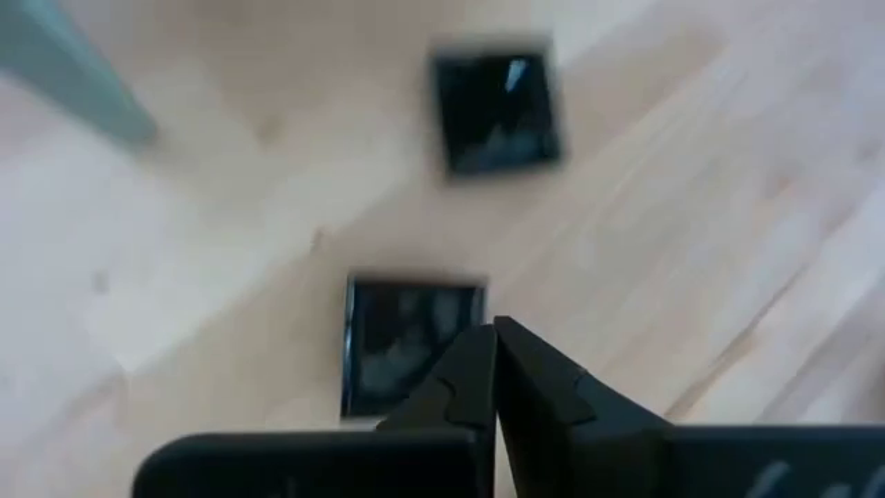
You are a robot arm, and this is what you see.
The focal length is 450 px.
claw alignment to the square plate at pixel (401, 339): left 3 cm and down 5 cm
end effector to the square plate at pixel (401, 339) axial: 7 cm
